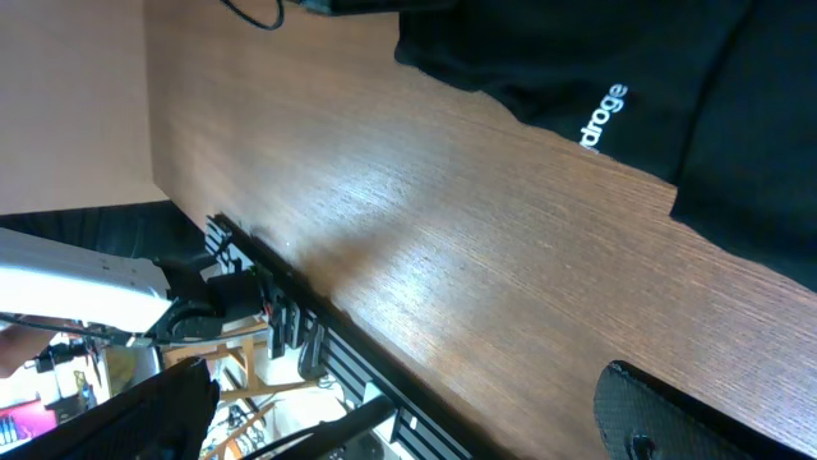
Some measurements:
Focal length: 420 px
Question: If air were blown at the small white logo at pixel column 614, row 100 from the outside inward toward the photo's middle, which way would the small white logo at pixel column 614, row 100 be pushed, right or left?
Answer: Left.

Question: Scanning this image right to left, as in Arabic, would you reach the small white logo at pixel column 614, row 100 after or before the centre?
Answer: Before.

